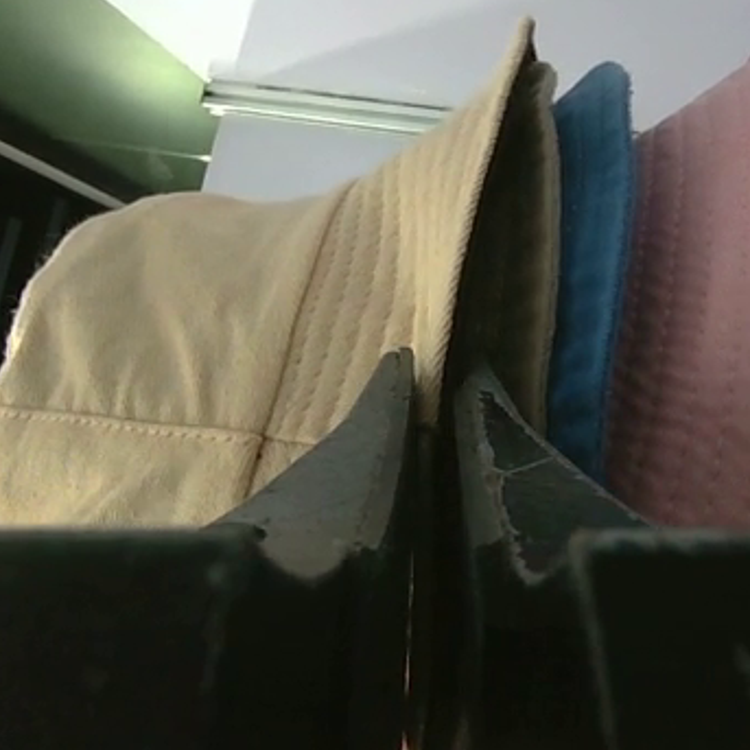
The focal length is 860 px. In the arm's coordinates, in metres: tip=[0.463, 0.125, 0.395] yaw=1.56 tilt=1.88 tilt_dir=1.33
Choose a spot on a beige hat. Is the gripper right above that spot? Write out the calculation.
Beige hat: at (197, 333)
Going straight down, the gripper lands at: (650, 427)
Offset right in the image ≈ 0.013 m, ignoring height (the point only appears left of the landing spot because of the viewpoint)
Offset up in the image ≈ 0.017 m
Image right, in the arm's axes = (cos(yaw), sin(yaw)) = (cos(1.56), sin(1.56)) = (0.011, 1.000)
Image up, in the arm's axes = (-sin(yaw), cos(yaw)) = (-1.000, 0.011)
Move = offset right * image right + offset up * image up = 0.013 * (0.011, 1.000) + 0.017 * (-1.000, 0.011) = (-0.017, 0.013) m
New position = tip + move = (0.463, 0.125) + (-0.017, 0.013) = (0.446, 0.138) m
Distance to move = sqrt((-0.017)^2 + 0.013^2) = 0.021 m
Lined up (within 0.02 m)? 0.021 >= 0.02, so no
